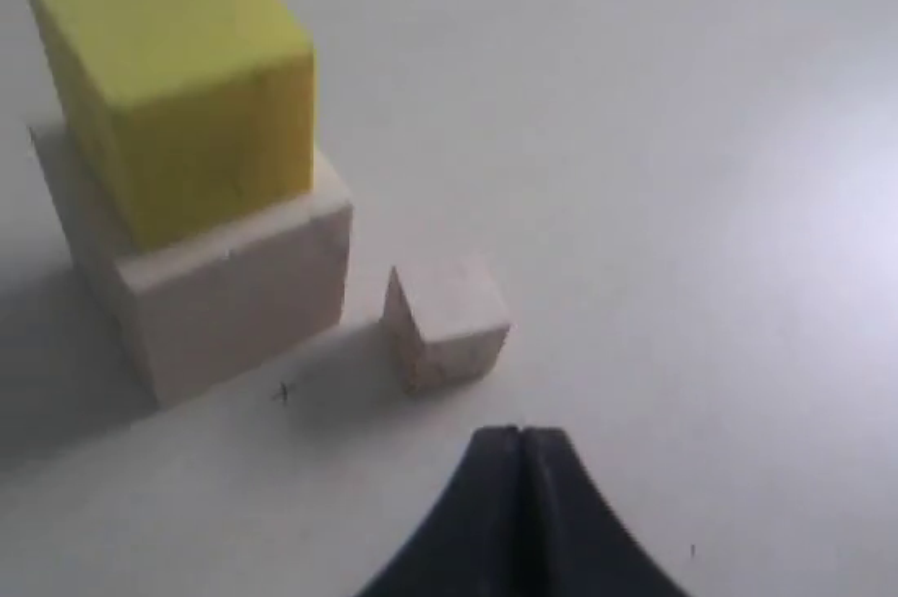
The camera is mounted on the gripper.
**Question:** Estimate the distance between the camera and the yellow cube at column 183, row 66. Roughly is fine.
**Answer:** 0.22 meters

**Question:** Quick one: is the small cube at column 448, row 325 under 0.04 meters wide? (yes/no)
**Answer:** No

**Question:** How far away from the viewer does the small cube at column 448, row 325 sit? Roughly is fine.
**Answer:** 0.32 meters

